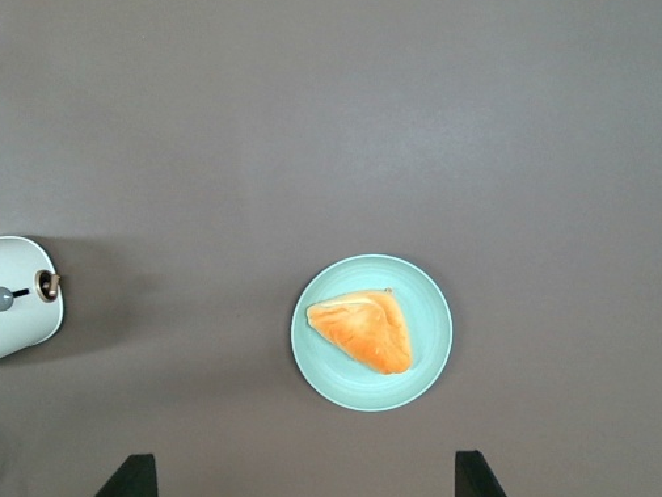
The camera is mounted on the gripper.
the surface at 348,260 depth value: 62 centimetres.
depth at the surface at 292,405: 65 centimetres.
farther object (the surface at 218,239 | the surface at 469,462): The surface at 218,239.
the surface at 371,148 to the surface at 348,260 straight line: 14 centimetres.
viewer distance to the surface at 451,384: 64 centimetres.
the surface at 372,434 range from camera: 65 centimetres.
